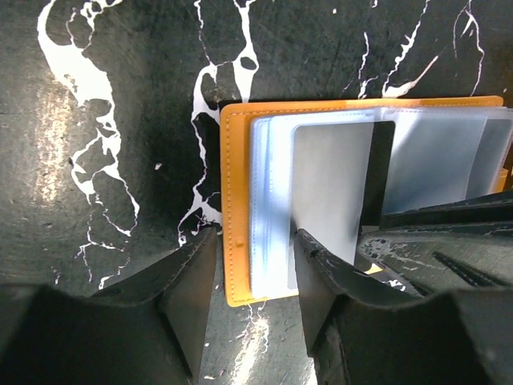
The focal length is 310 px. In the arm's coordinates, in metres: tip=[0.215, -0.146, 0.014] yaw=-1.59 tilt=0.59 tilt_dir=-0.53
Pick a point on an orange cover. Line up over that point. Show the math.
Orange cover: at (237, 116)
Where the gripper would land: (251, 232)
Error right in the image ≈ -0.006 m
Error up in the image ≈ 0.056 m
Image right, in the arm's axes = (cos(yaw), sin(yaw)) = (cos(-1.59), sin(-1.59)) = (-0.019, -1.000)
Image up, in the arm's axes = (-sin(yaw), cos(yaw)) = (1.000, -0.019)
Move = error right × image right + error up × image up = -0.006 × (-0.019, -1.000) + 0.056 × (1.000, -0.019) = (0.056, 0.005) m
New position = tip + move = (0.215, -0.146) + (0.056, 0.005) = (0.271, -0.141) m
Length of the move = √(0.056² + 0.005²) = 0.056 m
Lined up already (within 0.02 m)? 0.056 ≥ 0.02, so no
